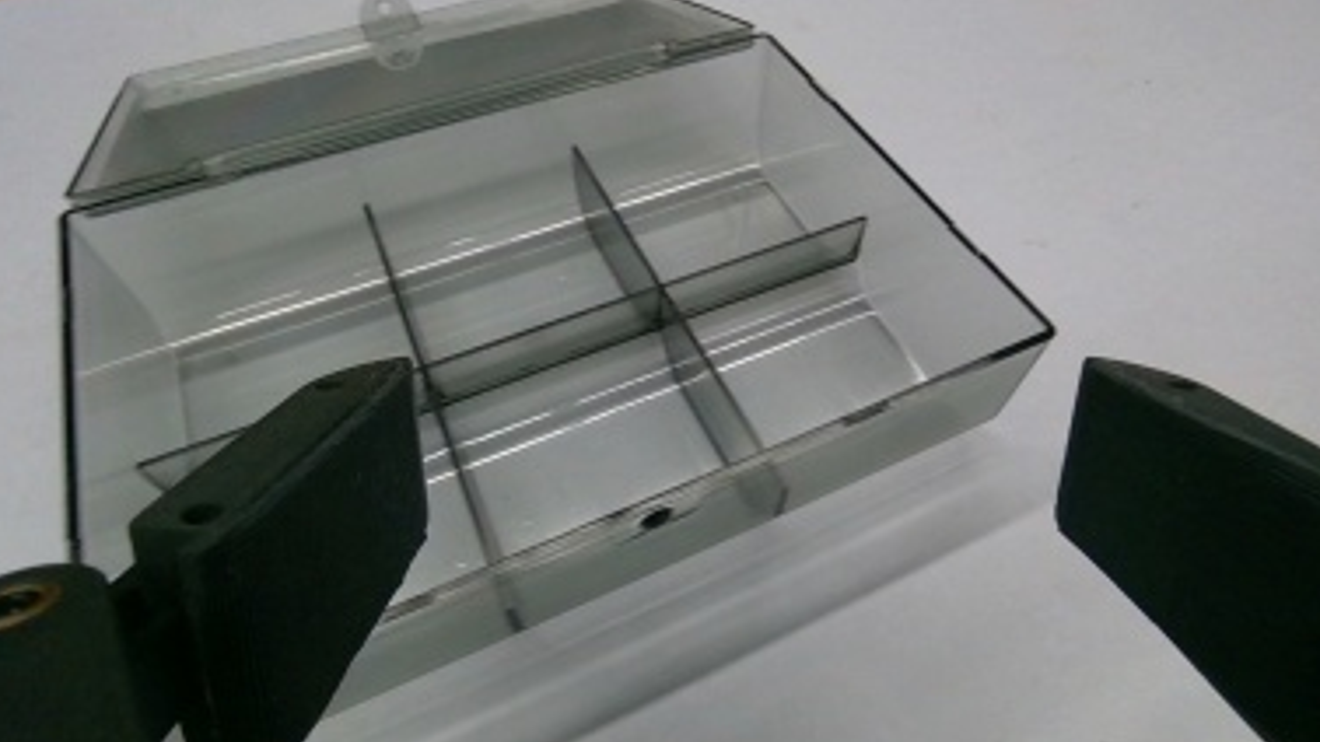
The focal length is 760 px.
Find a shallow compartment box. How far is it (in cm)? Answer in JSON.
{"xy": [537, 187], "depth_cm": 22.2}
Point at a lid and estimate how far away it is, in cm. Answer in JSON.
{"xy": [267, 106], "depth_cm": 25.4}
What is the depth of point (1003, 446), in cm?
18.9
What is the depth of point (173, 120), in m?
0.25
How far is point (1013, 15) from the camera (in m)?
0.30
